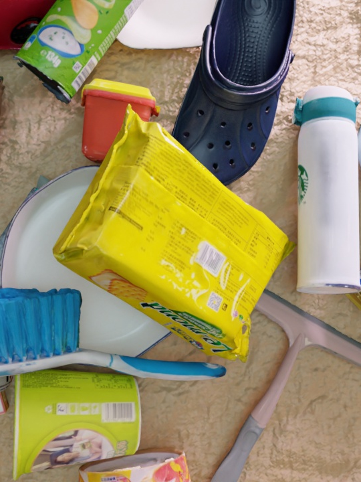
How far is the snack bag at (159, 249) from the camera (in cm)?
60.1
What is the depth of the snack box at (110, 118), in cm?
64.4
